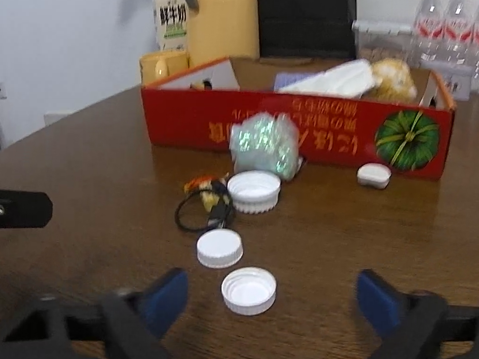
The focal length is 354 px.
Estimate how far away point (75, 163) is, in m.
0.373
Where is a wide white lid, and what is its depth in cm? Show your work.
Position in the image: (254, 191)
Endpoints: (228, 192), (279, 192)
Apparent span = 279 − 228 = 51 px
Actual span ≈ 3.9 cm
Depth = focal length × actual span / apparent span = 354 × 3.9 / 51 = 27.1 cm
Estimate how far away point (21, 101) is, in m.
1.267
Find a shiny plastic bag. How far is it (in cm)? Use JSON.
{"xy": [266, 145], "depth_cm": 28.7}
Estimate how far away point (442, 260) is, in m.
0.212
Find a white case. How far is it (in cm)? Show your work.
Position in the image: (374, 176)
Endpoints: (356, 171), (390, 179)
Apparent span = √((390 − 356)² + (179 − 171)²) = 35 px
Actual span ≈ 3.0 cm
Depth = focal length × actual span / apparent span = 354 × 3.0 / 35 = 30.3 cm
